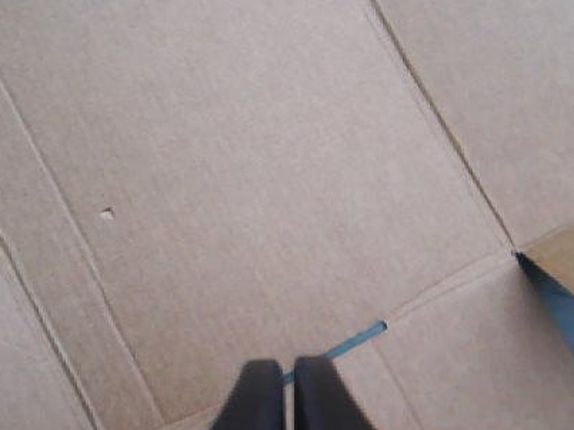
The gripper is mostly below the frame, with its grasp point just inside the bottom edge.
**Question:** What is the vertical displacement of the box at pixel (x=259, y=132) from the gripper axis in the gripper's own frame?
**Answer:** up: 6 mm

**Question:** What's the sideways correction so the jaws line up with the box at pixel (x=259, y=132)?
**Answer:** left: 9 mm

**Question:** Along the tool's pointing axis, how far past the tip is the box at pixel (x=259, y=132)?
A) 335 mm
B) 51 mm
C) 96 mm
D) 179 mm
**Answer:** D

